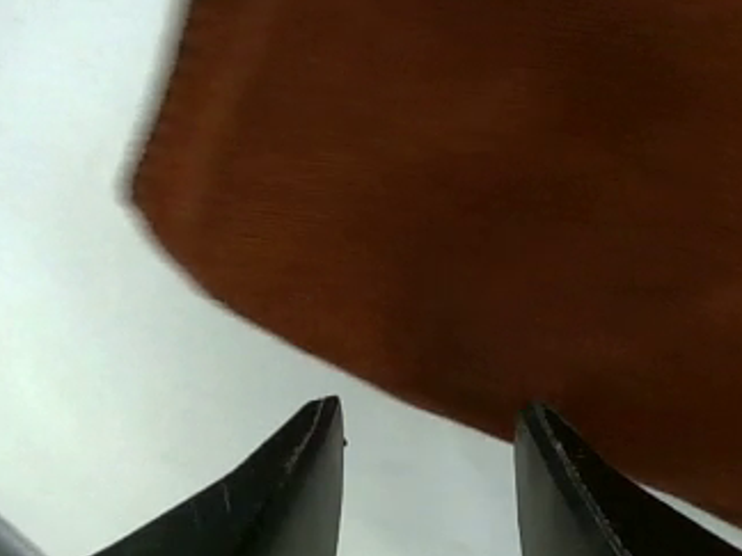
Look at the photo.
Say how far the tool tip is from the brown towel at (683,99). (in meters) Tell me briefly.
The Euclidean distance from the gripper fingertips to the brown towel at (683,99) is 0.065 meters.
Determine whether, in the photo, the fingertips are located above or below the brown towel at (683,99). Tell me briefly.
In the photo, the fingertips are below the brown towel at (683,99).
